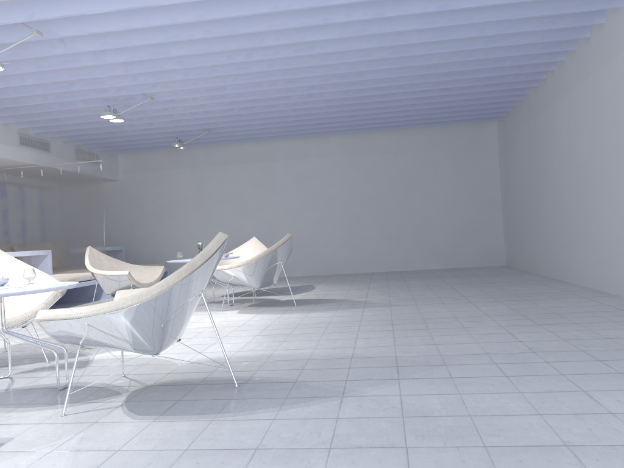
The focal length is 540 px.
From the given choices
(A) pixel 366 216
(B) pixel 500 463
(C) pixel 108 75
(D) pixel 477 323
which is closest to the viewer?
(B) pixel 500 463

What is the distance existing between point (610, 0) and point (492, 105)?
138 inches

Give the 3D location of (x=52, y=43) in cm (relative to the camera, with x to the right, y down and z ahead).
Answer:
(-229, -168, 476)

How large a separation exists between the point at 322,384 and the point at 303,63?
3853mm

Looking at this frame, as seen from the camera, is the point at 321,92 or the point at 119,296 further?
the point at 321,92

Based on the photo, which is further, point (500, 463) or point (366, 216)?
point (366, 216)

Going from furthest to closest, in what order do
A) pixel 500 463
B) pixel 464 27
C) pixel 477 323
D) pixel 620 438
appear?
pixel 464 27 → pixel 477 323 → pixel 620 438 → pixel 500 463

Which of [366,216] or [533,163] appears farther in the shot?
[366,216]

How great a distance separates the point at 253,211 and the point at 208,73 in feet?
14.8

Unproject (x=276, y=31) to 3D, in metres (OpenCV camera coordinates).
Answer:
(-0.32, -1.82, 4.86)

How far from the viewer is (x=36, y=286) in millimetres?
2893

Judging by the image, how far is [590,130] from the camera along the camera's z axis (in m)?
5.34

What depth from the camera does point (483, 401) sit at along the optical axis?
219 centimetres

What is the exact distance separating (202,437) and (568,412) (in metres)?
1.35

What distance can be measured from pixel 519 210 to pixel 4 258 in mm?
6938

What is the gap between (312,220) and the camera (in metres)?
9.86

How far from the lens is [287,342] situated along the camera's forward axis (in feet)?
12.0

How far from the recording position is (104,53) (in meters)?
5.07

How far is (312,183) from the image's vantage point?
9863 millimetres

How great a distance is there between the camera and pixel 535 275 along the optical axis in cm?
733

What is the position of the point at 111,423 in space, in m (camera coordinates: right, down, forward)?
(-0.81, 0.77, 2.19)

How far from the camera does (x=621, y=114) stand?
4642 mm

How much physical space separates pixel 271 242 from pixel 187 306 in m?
7.44
